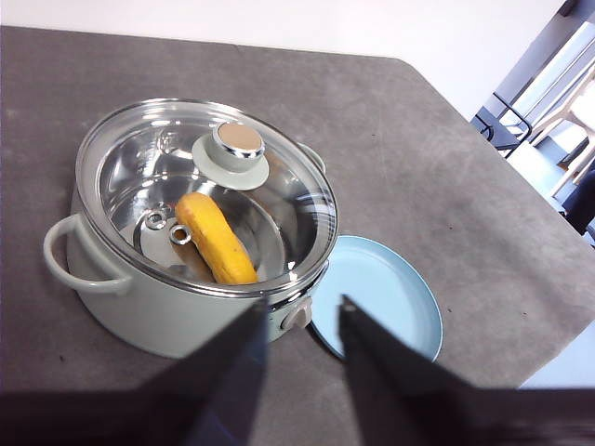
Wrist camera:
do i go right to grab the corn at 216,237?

no

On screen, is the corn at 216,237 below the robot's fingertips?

no

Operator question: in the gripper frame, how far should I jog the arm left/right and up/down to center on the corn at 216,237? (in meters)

0.085 to the left, 0.083 down

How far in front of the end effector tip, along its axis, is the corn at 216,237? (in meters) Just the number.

0.260

